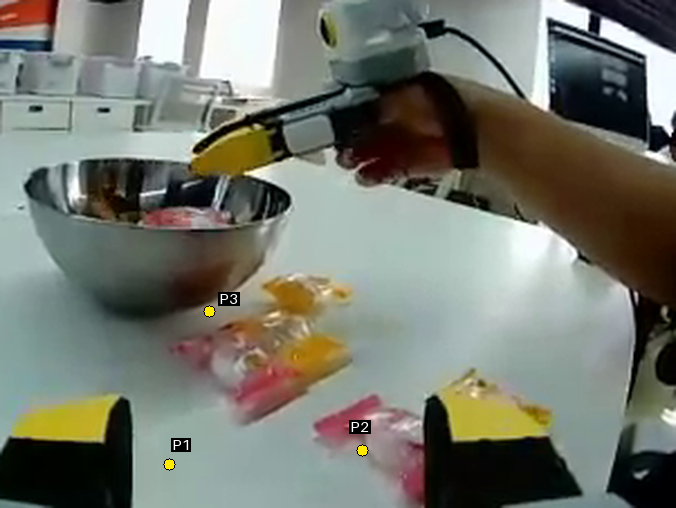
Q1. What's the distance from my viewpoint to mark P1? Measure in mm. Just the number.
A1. 200

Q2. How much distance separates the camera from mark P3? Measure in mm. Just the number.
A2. 353

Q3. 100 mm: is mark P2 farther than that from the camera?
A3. yes

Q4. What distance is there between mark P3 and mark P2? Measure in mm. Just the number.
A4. 172

